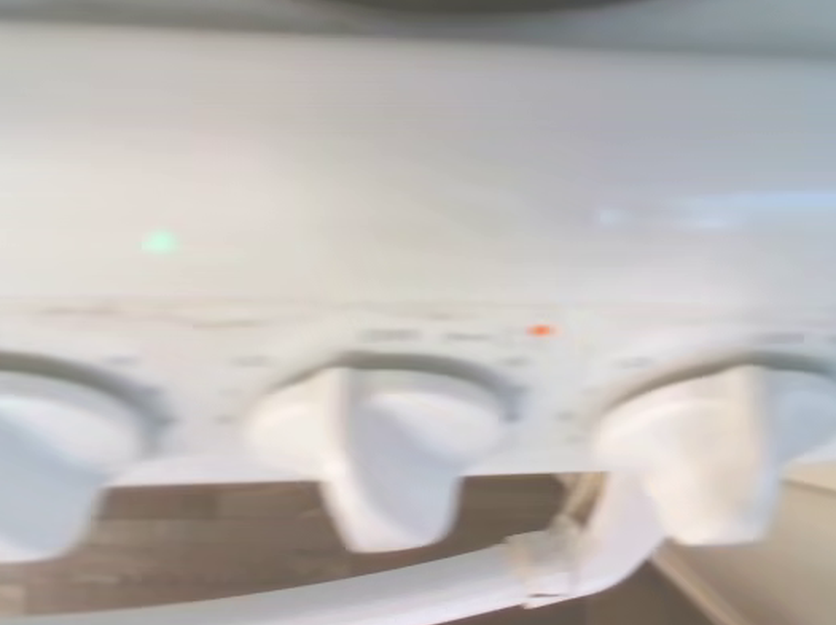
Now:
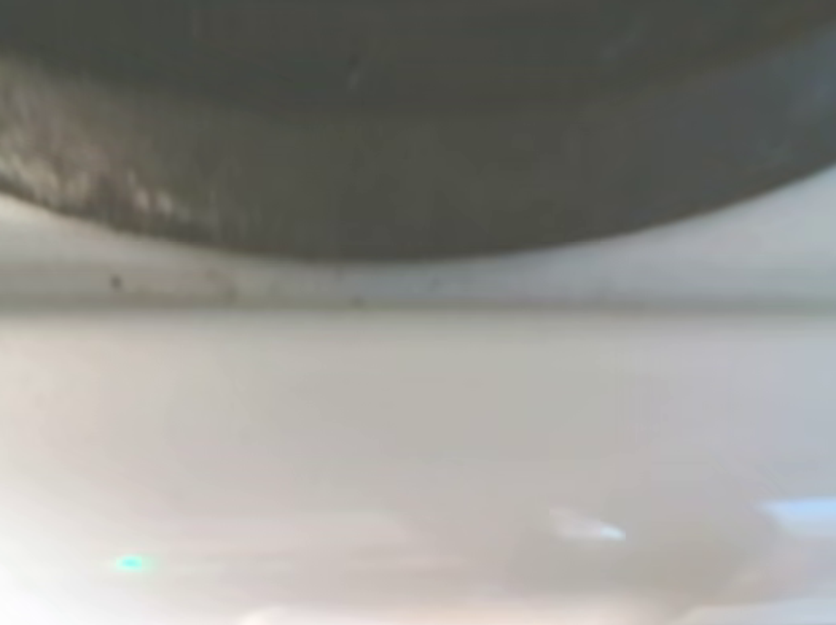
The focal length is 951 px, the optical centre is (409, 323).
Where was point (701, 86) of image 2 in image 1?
out of view
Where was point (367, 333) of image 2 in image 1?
[440, 50]
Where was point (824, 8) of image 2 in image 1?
out of view
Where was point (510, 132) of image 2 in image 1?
out of view
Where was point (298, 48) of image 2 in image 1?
out of view
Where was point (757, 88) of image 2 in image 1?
out of view
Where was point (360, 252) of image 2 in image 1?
[435, 4]
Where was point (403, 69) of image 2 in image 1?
out of view
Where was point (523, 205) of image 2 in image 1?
out of view
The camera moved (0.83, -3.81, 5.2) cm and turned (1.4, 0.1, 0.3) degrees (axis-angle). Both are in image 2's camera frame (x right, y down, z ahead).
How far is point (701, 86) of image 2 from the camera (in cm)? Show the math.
Same point in image 1: out of view, so can't triangulate
Depth by eye ≈ 9.8 cm
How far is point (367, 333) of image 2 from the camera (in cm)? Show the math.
Same point in image 1: (440, 50)
Lens distortion: small
With the camera's turn undone = (440, 50) rotated by (-1.4, -0.1, -0.3) degrees = (437, 75)
Parallax in y = 75 − 333 = -258 px
Pixels from centre = 75 − 323 = -248 px
Depth = (focal length × move down − pixels from centre × move ahead) ÷ parallax = (951 × (-3.81) − (-248) × 5.2) ÷ (-258) = (-3623.31 − (-1289.6)) ÷ (-258) = -2333.71 ÷ (-258) = 9.0 cm
